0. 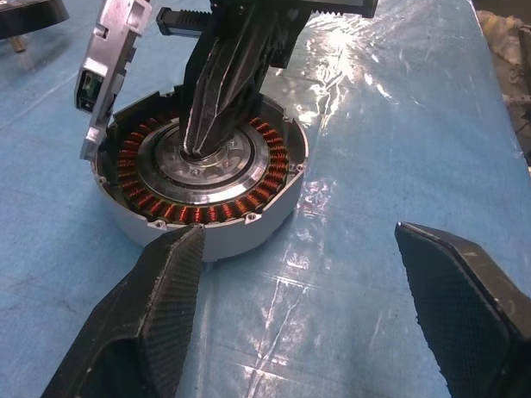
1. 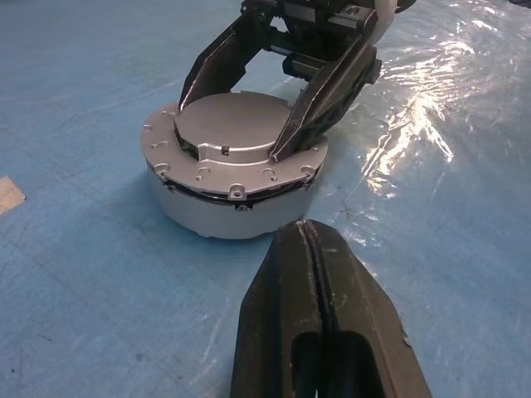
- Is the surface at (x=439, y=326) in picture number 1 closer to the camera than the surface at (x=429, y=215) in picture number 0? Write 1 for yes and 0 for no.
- 1
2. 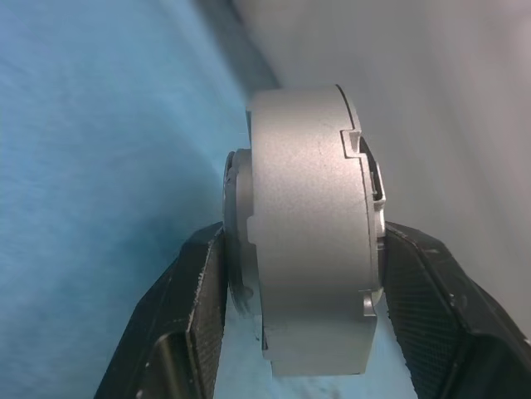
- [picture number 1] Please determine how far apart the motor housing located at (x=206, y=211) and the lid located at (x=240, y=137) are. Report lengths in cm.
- 3.5 cm
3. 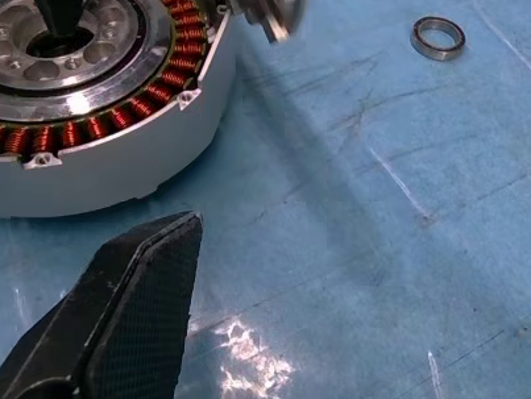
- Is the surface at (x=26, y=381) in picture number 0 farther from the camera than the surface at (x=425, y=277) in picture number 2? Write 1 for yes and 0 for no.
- 1
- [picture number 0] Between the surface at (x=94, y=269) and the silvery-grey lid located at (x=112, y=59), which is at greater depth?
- the surface at (x=94, y=269)
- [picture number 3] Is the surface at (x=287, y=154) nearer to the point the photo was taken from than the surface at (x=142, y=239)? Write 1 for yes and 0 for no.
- 0
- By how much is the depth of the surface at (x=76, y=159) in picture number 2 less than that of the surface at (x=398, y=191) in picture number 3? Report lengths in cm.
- 2.2 cm
